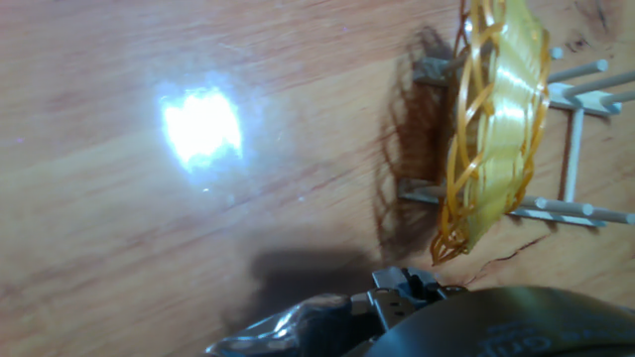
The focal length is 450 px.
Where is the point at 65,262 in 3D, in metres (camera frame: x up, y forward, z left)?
(-0.066, 0.369, 0.211)

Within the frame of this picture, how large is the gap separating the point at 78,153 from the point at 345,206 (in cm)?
23.0

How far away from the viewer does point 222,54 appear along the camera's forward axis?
1.286ft

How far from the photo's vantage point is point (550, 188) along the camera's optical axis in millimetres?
451

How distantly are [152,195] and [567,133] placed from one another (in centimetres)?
40.2

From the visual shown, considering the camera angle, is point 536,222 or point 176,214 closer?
point 176,214

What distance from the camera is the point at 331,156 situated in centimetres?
41.1

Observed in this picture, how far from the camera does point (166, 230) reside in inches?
15.10

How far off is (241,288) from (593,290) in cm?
35.5

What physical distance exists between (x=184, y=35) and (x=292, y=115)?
0.114 metres

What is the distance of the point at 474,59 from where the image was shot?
0.706 feet

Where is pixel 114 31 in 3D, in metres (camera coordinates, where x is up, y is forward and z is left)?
(0.125, 0.375, 0.174)

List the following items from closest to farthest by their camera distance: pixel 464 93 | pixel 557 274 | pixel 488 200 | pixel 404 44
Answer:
1. pixel 464 93
2. pixel 488 200
3. pixel 404 44
4. pixel 557 274

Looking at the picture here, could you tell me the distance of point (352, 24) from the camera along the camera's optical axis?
1.356 ft

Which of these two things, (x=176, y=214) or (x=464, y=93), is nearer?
(x=464, y=93)

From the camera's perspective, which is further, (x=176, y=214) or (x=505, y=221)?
(x=505, y=221)

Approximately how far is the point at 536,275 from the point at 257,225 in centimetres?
28.0

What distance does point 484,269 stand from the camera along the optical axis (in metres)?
0.440

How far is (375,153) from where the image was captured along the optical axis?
0.418 meters

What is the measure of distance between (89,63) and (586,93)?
0.447 m

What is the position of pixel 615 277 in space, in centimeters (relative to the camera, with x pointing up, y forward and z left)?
(-9.9, 46.6, -30.2)

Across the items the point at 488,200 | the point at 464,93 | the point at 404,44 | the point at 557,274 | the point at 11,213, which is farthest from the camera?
the point at 557,274

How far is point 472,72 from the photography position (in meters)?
0.224
